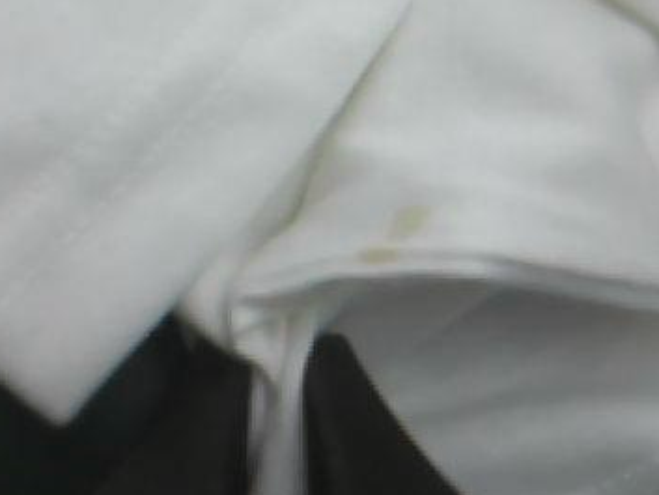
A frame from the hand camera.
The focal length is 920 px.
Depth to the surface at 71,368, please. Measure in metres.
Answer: 0.110
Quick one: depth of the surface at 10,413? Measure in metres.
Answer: 0.114
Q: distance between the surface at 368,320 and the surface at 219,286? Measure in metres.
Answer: 0.019
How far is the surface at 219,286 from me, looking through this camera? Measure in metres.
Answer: 0.115
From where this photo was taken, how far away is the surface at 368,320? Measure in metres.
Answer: 0.119
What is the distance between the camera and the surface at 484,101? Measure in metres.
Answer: 0.129
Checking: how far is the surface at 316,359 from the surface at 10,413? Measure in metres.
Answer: 0.039
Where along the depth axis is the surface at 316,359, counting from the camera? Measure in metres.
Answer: 0.110
